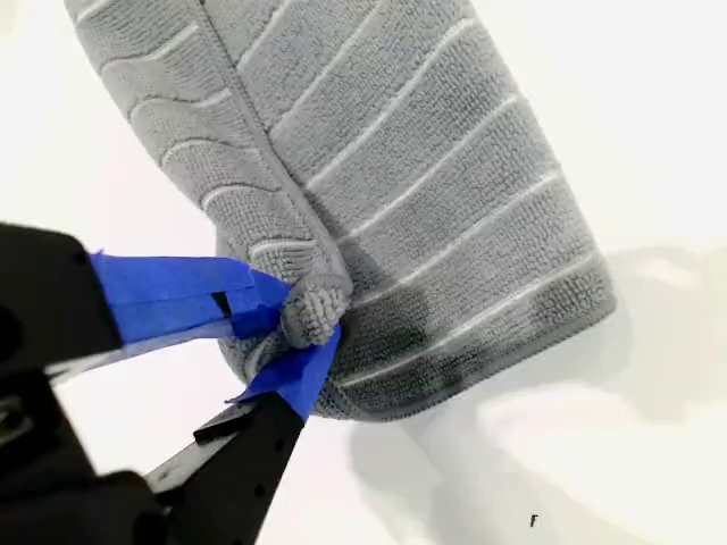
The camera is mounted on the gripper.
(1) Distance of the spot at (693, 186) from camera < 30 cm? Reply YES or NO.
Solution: YES.
